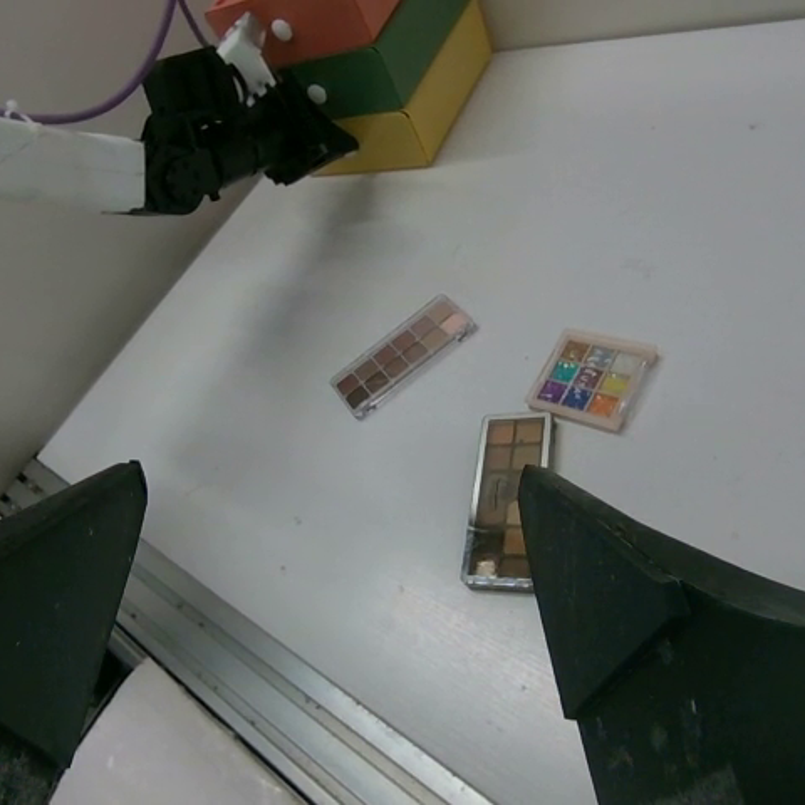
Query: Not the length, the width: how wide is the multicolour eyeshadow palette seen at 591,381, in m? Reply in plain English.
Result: A grasp on the multicolour eyeshadow palette seen at 591,381 requires a jaw opening of about 0.070 metres.
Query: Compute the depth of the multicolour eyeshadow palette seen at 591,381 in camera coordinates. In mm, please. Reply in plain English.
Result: The multicolour eyeshadow palette seen at 591,381 appears at a camera distance of 474 millimetres.
